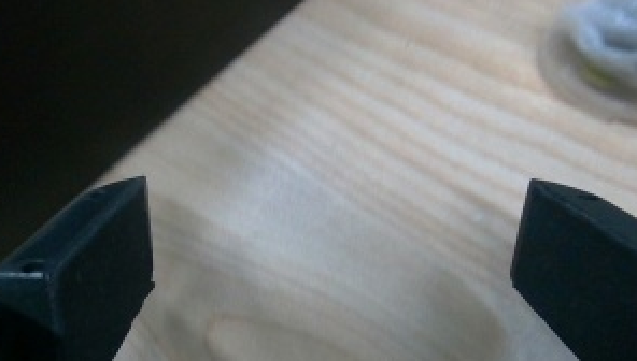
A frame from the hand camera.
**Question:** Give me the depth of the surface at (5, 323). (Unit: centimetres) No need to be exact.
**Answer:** About 6 cm.

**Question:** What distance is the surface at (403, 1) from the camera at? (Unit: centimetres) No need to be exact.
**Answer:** About 17 cm.

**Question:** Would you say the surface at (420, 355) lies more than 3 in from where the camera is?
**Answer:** Yes.

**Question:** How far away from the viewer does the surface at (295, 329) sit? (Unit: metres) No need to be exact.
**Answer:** About 0.11 m.

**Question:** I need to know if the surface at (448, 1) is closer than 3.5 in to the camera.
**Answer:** No.

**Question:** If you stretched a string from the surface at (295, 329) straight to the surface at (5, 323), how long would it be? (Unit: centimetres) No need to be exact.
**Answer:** About 6 cm.

